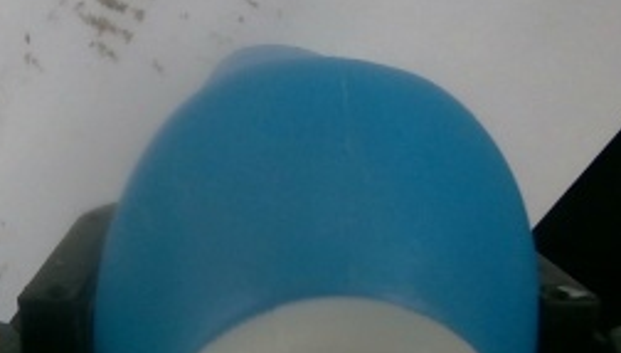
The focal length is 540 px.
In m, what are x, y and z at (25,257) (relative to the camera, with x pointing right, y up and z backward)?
(-0.155, -0.044, -0.270)

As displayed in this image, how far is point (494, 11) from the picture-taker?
26.9 cm

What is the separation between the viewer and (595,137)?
0.950 feet

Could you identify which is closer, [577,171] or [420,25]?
[420,25]

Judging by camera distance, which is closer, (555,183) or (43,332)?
(43,332)

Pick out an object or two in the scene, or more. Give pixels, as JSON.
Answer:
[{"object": "blue bottle", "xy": [321, 228]}]

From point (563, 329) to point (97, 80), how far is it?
0.232 meters

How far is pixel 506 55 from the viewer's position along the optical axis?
27.4 cm

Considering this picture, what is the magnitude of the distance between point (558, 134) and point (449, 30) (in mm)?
76

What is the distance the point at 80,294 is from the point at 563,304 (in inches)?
2.79

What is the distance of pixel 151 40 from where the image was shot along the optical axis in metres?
0.253

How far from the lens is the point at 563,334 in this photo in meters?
0.085

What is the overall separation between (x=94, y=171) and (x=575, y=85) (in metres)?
0.241

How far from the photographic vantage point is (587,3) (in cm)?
27.3

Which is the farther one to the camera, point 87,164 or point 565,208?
point 565,208

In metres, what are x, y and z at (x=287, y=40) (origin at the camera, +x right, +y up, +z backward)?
(-0.012, 0.064, -0.260)

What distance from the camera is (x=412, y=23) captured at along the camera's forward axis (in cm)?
26.5

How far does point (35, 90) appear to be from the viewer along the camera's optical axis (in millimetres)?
251
